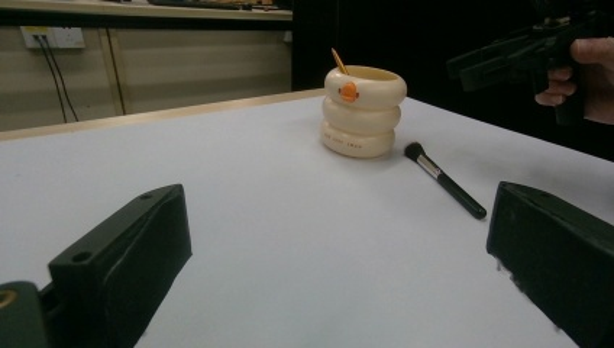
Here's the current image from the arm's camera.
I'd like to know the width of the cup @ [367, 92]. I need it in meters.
0.10 meters
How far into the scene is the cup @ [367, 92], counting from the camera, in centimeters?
36 centimeters
